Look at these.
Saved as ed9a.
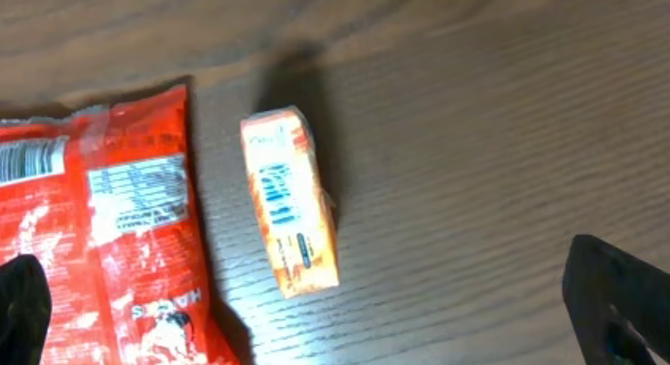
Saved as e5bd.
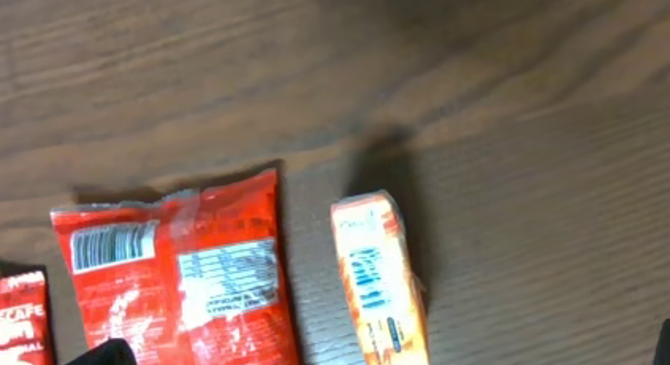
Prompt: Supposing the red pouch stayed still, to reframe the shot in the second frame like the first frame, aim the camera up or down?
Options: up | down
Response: down

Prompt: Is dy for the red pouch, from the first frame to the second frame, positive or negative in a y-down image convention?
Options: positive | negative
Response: positive

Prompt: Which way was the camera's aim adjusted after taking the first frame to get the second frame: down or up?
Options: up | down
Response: up

